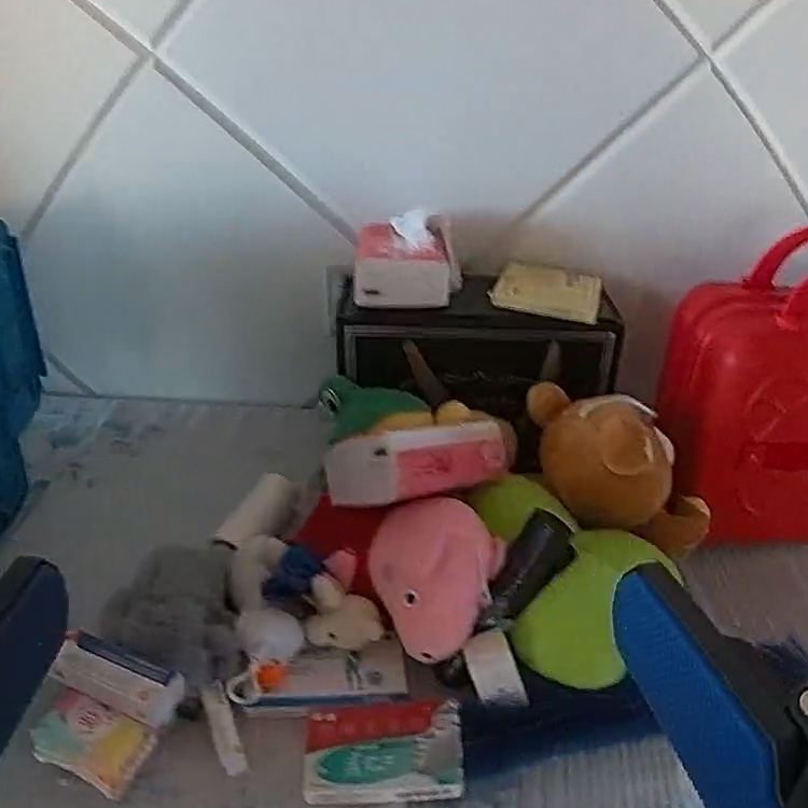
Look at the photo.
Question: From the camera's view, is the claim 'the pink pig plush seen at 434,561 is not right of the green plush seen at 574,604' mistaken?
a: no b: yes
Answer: a

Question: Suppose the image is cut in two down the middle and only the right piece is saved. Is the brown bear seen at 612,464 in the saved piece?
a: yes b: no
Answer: a

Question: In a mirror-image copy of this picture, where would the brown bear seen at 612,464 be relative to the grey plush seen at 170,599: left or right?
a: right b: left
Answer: b

